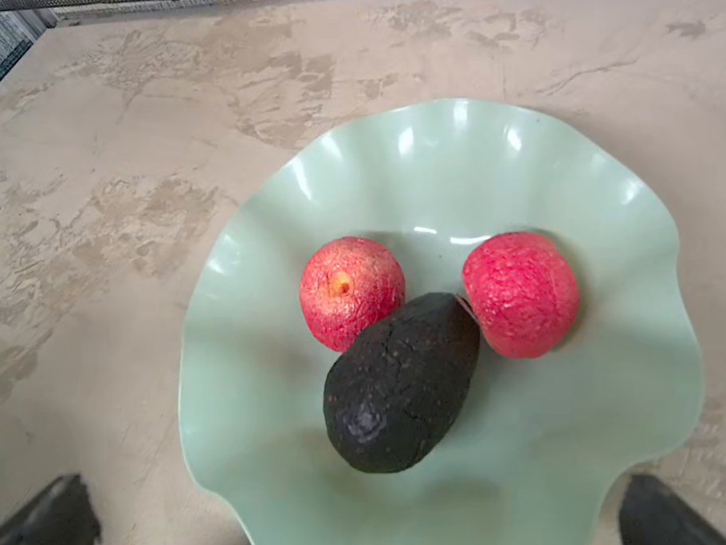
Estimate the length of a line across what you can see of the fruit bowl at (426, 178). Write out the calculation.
True span ≈ 21.6 cm
Edges: (181, 365), (697, 343)
Apparent span = √((697 − 181)² + (365 − 343)²) = 516 px
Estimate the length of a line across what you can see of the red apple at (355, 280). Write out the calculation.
True span ≈ 5.4 cm
Edges: (306, 321), (390, 252)
Apparent span = √((390 − 306)² + (321 − 252)²) = 109 px
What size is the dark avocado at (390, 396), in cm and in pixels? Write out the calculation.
True span ≈ 8.3 cm
Edges: (338, 451), (469, 314)
Apparent span = √((469 − 338)² + (451 − 314)²) = 190 px
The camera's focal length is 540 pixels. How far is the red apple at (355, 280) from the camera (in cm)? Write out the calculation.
Distance from the camera = focal length × true span / apparent span = 540 × 5.4 / 109 = 26.8 cm
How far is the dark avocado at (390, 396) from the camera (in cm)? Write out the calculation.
Distance from the camera = focal length × true span / apparent span = 540 × 8.3 / 190 = 23.6 cm
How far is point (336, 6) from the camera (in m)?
0.52
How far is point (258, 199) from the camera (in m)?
0.31
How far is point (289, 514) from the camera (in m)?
0.22
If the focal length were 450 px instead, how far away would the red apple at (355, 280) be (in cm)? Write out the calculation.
Distance from the camera = focal length × true span / apparent span = 450 × 5.4 / 109 = 22.3 cm
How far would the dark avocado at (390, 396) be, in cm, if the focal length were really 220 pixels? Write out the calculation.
Distance from the camera = focal length × true span / apparent span = 220 × 8.3 / 190 = 9.6 cm
